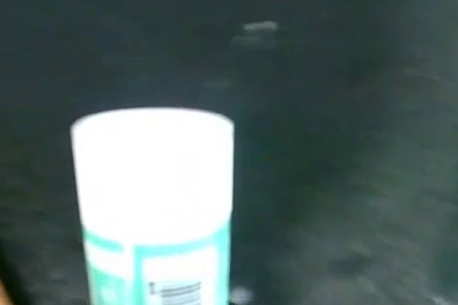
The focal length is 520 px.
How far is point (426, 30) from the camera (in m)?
0.15
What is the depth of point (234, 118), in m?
0.15
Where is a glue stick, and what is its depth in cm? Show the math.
Position in the image: (161, 259)
Endpoints: (91, 304), (227, 304)
Apparent size = 227 - 91 = 136 px
Actual size ≈ 2.2 cm
Distance from the camera = focal length · actual size / apparent size = 520 · 2.2 / 136 = 8.4 cm
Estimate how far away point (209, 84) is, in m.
0.14
